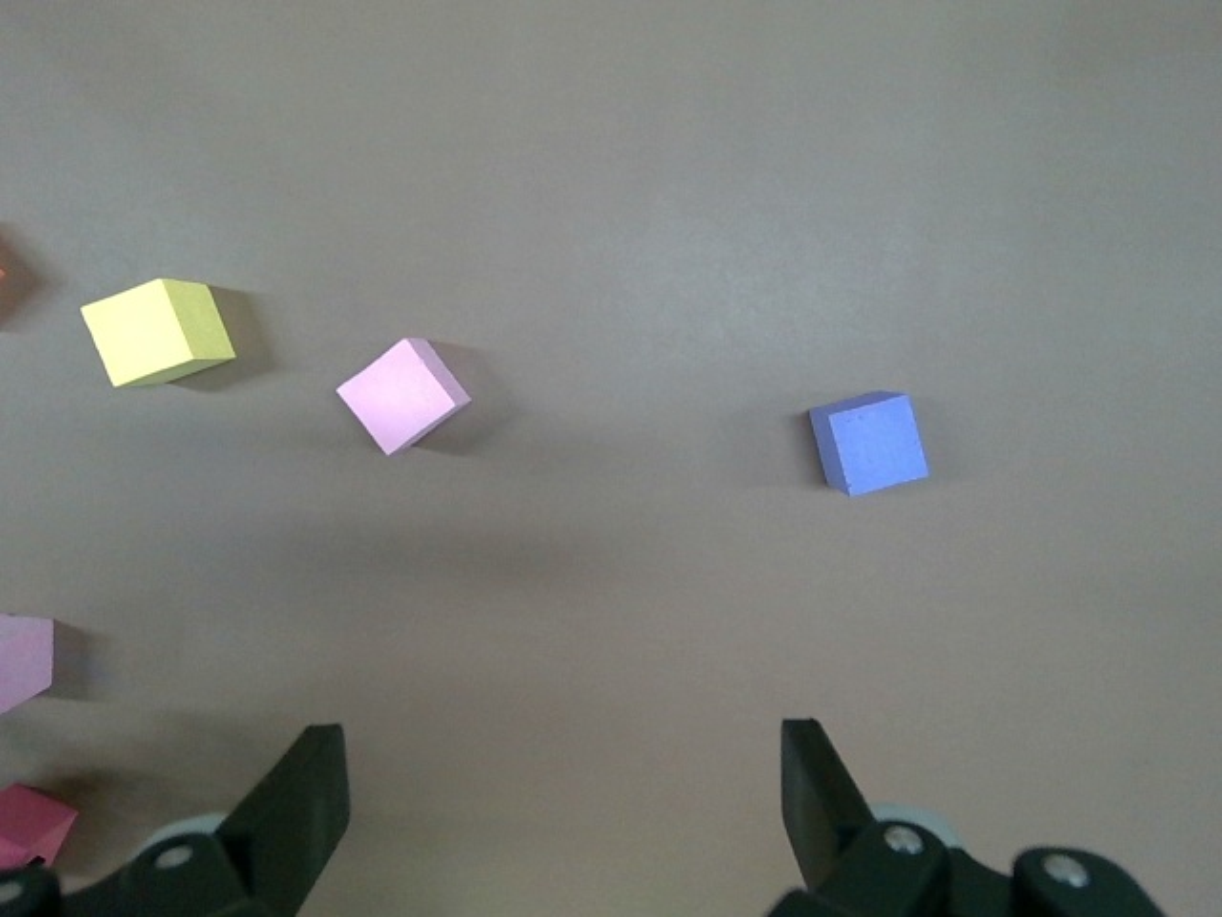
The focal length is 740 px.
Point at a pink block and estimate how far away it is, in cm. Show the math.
Location: (405, 392)
Edges: (377, 360), (430, 430)
Size in pixels = √((430 − 377)² + (430 − 360)²) = 88 px
Physical size ≈ 6.1 cm
Distance from the camera = focal length × physical size / size in pixels = 740 × 6.1 / 88 = 51.3 cm
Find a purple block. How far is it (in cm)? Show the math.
Location: (867, 434)
Edges: (822, 455), (918, 429)
Size in pixels = √((918 − 822)² + (455 − 429)²) = 99 px
Physical size ≈ 6.9 cm
Distance from the camera = focal length × physical size / size in pixels = 740 × 6.9 / 99 = 51.6 cm
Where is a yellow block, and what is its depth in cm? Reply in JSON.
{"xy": [159, 333], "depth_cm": 51.4}
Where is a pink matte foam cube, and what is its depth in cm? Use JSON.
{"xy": [35, 822], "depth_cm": 60.9}
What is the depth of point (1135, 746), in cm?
61.2
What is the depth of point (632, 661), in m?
0.609
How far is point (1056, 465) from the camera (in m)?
0.580
